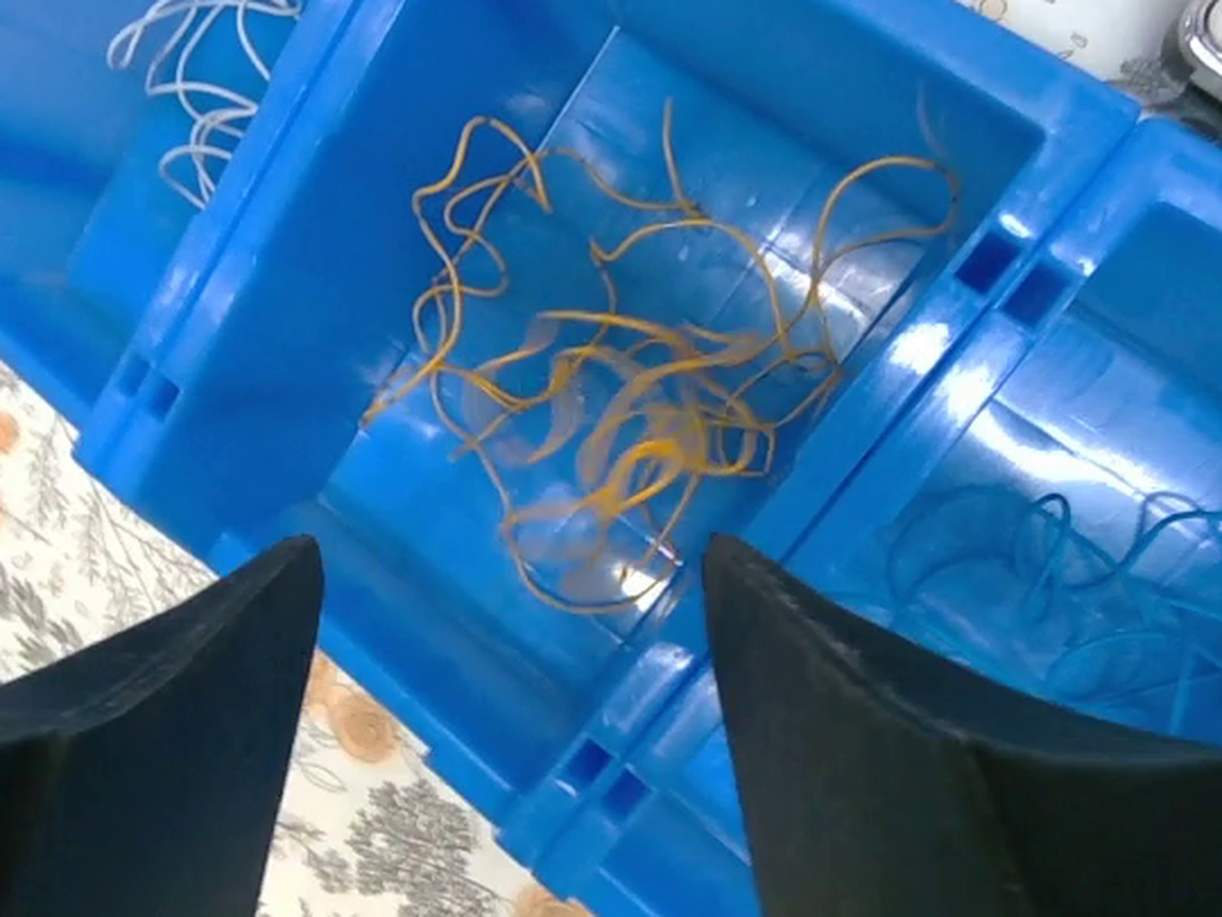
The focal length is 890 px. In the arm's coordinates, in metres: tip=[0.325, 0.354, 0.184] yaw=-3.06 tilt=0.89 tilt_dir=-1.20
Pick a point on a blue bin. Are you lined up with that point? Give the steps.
Blue bin: pixel (551, 12)
Going straight down, the gripper lands at: (675, 484)
Gap right in the image ≈ -0.028 m
Gap up in the image ≈ 0.140 m
Image right, in the arm's axes = (cos(yaw), sin(yaw)) = (cos(-3.06), sin(-3.06)) = (-0.997, -0.082)
Image up, in the arm's axes = (-sin(yaw), cos(yaw)) = (0.082, -0.997)
Move = gap right × image right + gap up × image up = -0.028 × (-0.997, -0.082) + 0.140 × (0.082, -0.997) = (0.039, -0.137) m
New position = tip + move = (0.325, 0.354) + (0.039, -0.137) = (0.364, 0.217) m
Distance to move = √(0.039² + (-0.137)²) = 0.142 m
Lined up (within 0.02 m)? 0.142 ≥ 0.02, so no
